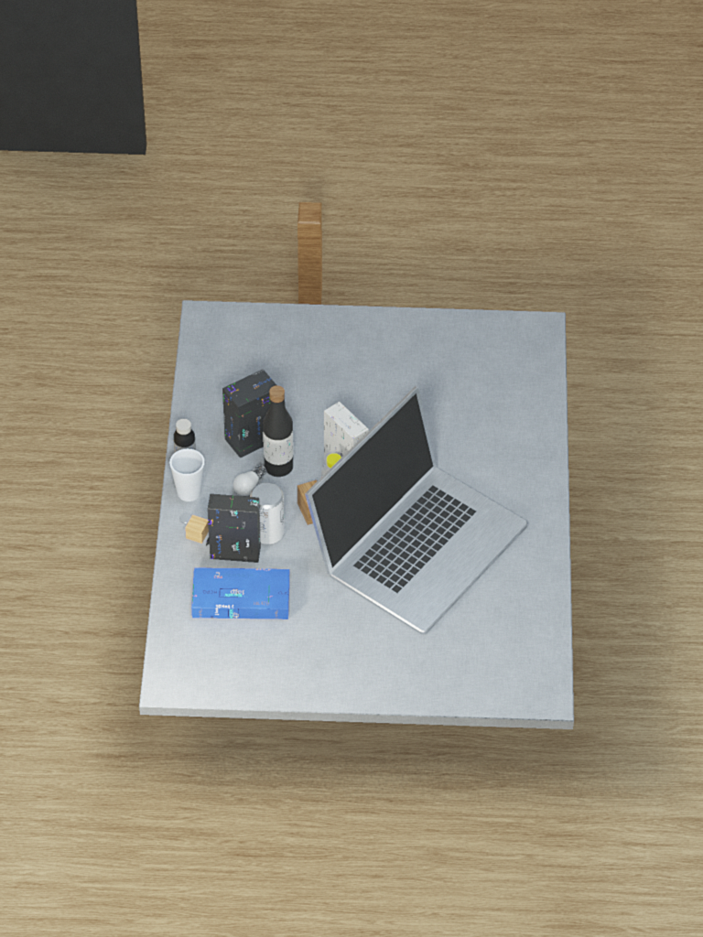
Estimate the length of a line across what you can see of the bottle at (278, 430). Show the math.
Actual size ≈ 5.9 cm
Edges: (263, 431), (292, 430)
Size in pixels = √((292 − 263)² + (431 − 430)²) = 29 px
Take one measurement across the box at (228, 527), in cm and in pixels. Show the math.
Actual size ≈ 10.0 cm
Edges: (209, 527), (259, 527)
Size in pixels = 259 − 209 = 50 px
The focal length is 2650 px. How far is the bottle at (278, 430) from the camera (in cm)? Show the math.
Depth = focal length × actual size / size in pixels = 2650 × 5.9 / 29 = 539.1 cm
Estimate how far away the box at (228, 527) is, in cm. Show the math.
Depth = focal length × actual size / size in pixels = 2650 × 10.0 / 50 = 530.0 cm
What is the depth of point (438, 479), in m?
5.39
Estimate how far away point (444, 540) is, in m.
5.29
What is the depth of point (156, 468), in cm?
638.0
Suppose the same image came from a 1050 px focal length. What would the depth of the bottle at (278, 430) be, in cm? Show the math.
Depth = focal length × actual size / size in pixels = 1050 × 5.9 / 29 = 213.6 cm
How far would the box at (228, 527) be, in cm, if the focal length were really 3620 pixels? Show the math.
Depth = focal length × actual size / size in pixels = 3620 × 10.0 / 50 = 724.0 cm
